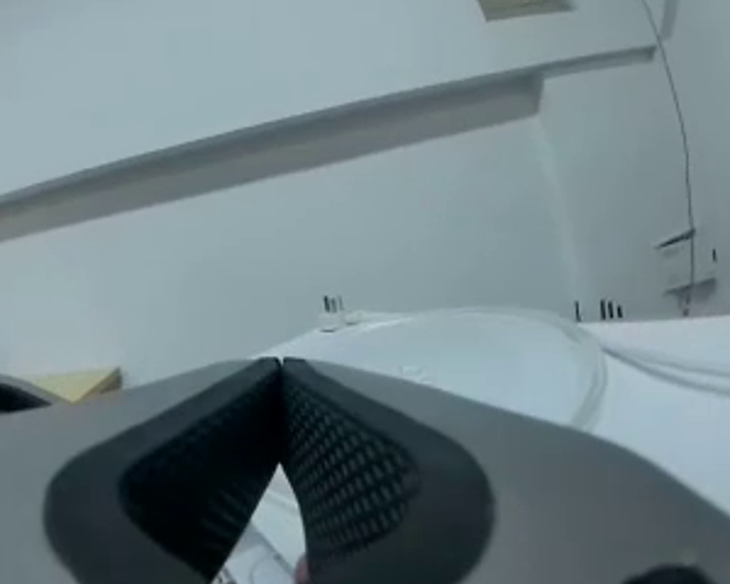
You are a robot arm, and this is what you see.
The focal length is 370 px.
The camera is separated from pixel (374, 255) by 130.9 centimeters.
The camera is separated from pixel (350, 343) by 39.3 centimeters.
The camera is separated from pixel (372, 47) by 104.1 centimeters.
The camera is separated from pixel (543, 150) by 135.2 centimeters.
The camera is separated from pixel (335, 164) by 122.8 centimeters.
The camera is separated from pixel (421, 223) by 131.7 centimeters.
